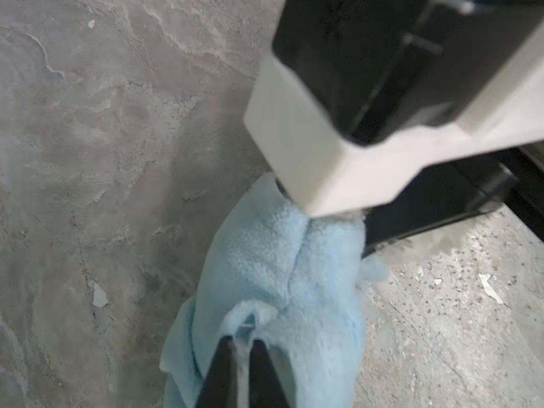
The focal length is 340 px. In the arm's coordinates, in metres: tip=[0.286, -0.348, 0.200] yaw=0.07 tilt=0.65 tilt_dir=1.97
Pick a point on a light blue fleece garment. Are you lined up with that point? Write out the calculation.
Light blue fleece garment: pixel (284, 272)
Where the gripper would land if lowered vertically: (251, 327)
Offset right in the picture ~ 0.010 m
Offset up in the picture ~ 0.015 m
Picture right, in the arm's axes = (cos(yaw), sin(yaw)) = (cos(0.07), sin(0.07)) = (0.998, 0.070)
Picture up, in the arm's axes = (-sin(yaw), cos(yaw)) = (-0.070, 0.998)
Move = offset right * picture right + offset up * picture up = 0.010 * (0.998, 0.070) + 0.015 * (-0.070, 0.998) = (0.009, 0.016) m
Goal = tip + move = (0.286, -0.348) + (0.009, 0.016) = (0.295, -0.332) m
Length of the move = sqrt(0.009**2 + 0.016**2) = 0.018 m
Lined up (within 0.02 m)? 0.018 < 0.02, so yes
